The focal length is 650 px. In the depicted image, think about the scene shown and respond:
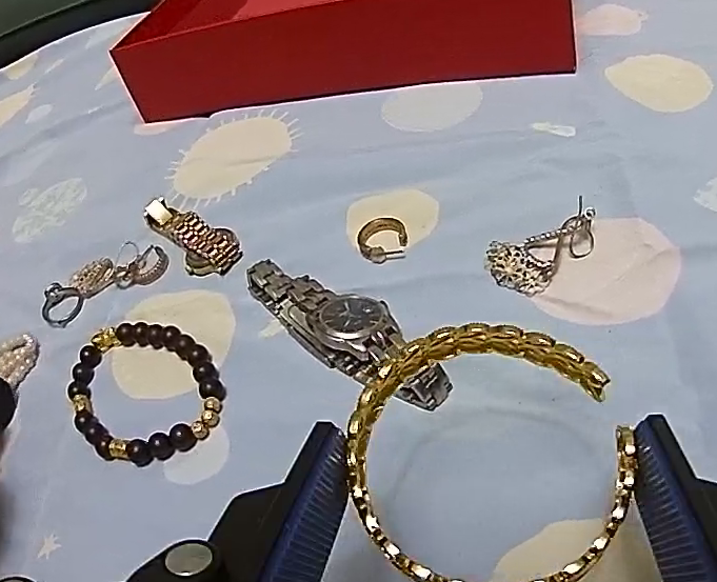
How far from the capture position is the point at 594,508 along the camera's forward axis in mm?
142

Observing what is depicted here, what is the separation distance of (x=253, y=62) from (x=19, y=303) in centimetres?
16.1

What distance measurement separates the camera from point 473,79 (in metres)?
0.283

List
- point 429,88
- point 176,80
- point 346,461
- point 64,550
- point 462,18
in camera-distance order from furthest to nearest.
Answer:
point 176,80 → point 429,88 → point 462,18 → point 64,550 → point 346,461

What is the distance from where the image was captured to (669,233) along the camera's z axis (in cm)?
18.9

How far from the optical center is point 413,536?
0.500 ft

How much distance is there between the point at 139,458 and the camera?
191mm

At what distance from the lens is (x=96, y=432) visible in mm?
203

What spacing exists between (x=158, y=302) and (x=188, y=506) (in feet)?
0.296

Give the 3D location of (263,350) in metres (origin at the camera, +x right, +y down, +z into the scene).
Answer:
(-0.031, 0.019, 0.210)

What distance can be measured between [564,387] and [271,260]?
114 millimetres

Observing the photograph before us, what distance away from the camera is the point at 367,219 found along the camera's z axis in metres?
0.237

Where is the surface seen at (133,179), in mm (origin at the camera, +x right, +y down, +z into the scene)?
(-116, -55, 314)

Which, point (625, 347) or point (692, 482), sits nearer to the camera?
point (692, 482)

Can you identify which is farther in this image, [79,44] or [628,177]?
[79,44]

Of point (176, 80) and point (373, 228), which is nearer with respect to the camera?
point (373, 228)

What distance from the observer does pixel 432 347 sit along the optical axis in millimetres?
140

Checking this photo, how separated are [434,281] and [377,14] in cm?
13.4

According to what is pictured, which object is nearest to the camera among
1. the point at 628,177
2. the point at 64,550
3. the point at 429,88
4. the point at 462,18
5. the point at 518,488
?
the point at 518,488

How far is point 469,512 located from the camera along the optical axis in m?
0.152

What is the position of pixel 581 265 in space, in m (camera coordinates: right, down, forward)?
(0.069, -0.008, 0.192)

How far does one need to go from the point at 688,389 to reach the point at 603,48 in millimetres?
188

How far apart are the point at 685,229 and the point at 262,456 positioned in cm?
14.9
